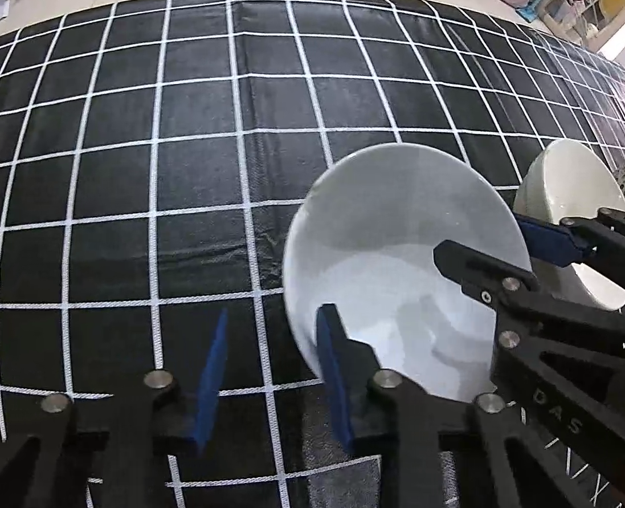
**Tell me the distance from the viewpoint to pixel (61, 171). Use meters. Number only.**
0.164

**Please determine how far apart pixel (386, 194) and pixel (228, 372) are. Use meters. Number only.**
0.111

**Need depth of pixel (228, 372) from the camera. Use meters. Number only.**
0.156

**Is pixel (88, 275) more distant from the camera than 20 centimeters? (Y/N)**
N.

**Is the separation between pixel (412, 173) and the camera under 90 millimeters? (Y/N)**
N.

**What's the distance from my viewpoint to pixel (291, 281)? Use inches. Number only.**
4.7

